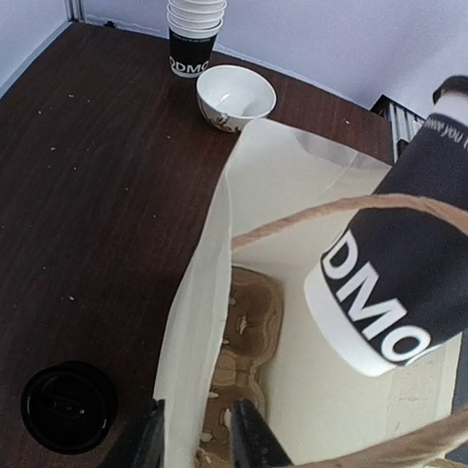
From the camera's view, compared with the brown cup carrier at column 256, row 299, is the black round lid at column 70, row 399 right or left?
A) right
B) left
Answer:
B
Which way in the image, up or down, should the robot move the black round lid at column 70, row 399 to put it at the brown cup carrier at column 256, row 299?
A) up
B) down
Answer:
A
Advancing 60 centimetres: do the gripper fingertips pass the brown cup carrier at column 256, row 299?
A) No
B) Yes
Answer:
B
